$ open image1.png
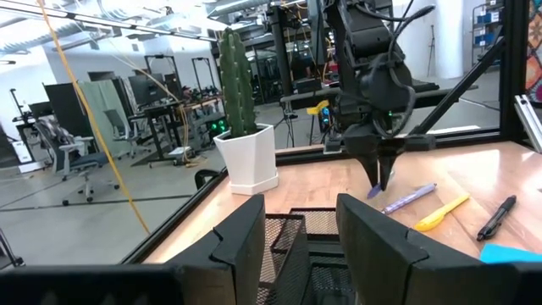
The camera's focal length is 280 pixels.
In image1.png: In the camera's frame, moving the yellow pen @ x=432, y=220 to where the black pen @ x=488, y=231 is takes 5 cm to the right, 0 cm down and 5 cm back.
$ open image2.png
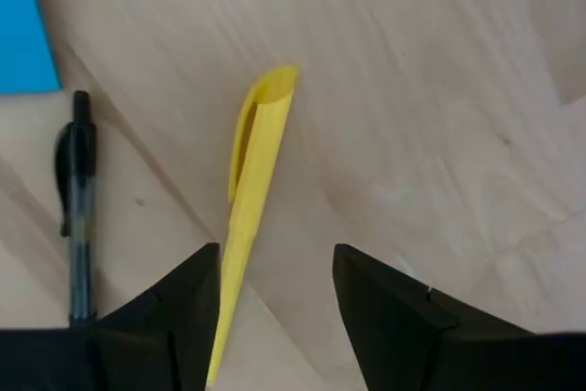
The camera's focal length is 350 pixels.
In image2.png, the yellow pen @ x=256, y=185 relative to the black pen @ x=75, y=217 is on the right.
